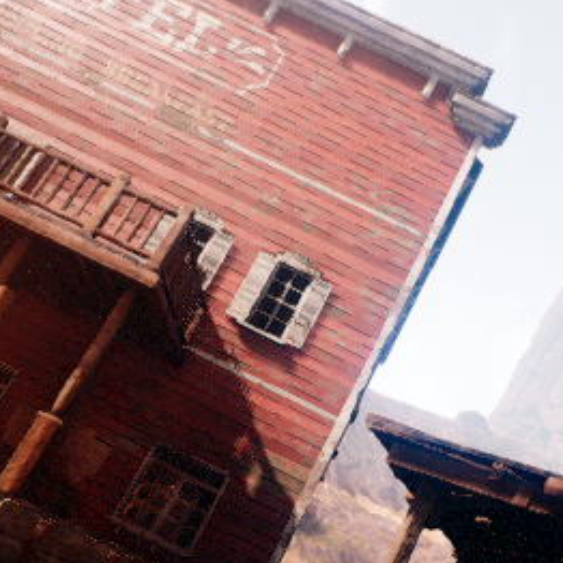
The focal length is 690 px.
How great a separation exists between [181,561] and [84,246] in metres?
5.15

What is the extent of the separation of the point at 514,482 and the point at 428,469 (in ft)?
2.62

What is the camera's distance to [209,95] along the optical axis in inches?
572

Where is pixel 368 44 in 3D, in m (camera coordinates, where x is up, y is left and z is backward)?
(4.67, -1.84, -15.08)

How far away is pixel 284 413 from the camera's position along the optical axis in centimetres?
1173

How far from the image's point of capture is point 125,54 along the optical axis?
1489cm

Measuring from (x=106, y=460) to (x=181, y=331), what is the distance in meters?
2.48

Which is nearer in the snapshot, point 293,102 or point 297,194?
point 297,194

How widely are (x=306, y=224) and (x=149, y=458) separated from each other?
521 cm

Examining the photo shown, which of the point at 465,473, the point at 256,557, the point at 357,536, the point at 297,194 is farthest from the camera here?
the point at 357,536

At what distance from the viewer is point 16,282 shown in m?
12.5

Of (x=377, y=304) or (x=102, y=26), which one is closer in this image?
(x=377, y=304)

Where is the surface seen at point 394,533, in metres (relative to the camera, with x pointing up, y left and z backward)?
(-19.20, -8.56, -49.15)

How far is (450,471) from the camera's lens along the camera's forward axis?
5.98m

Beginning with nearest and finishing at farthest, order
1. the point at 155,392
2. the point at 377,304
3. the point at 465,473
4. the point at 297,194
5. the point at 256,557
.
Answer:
1. the point at 465,473
2. the point at 256,557
3. the point at 155,392
4. the point at 377,304
5. the point at 297,194

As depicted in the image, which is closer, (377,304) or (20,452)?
(20,452)

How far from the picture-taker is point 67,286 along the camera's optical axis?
11761mm

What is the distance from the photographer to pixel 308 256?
42.8 feet

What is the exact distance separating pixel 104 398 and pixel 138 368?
0.77 metres

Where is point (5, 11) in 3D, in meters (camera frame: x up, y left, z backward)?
(5.05, 5.32, -15.21)

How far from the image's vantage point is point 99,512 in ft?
35.9

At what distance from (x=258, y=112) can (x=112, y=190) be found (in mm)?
5303

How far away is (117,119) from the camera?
46.6 feet
